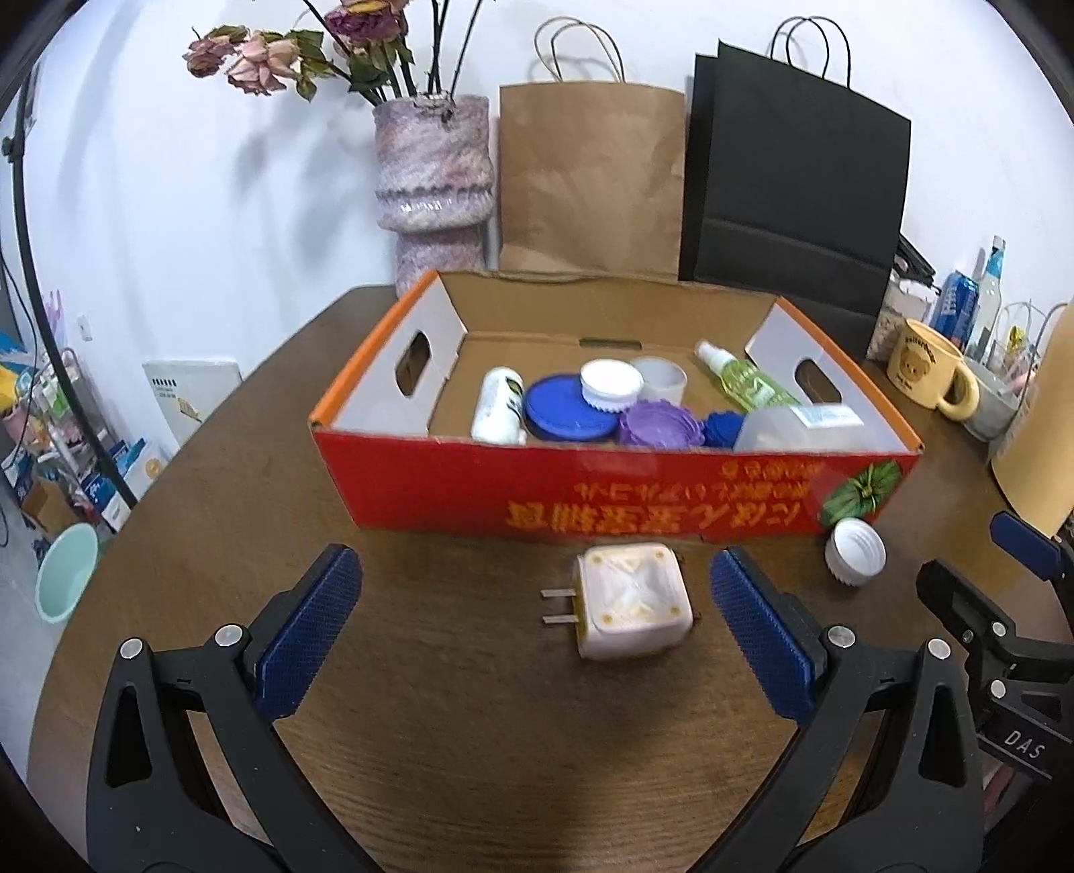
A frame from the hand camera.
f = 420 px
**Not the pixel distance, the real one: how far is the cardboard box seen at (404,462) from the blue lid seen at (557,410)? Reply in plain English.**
Taking depth into account, the cardboard box seen at (404,462) and the blue lid seen at (557,410) are 0.120 m apart.

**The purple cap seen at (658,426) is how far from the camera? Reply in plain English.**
From the lens, the purple cap seen at (658,426) is about 0.247 m away.

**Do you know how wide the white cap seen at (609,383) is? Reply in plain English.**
The real width of the white cap seen at (609,383) is roughly 0.040 m.

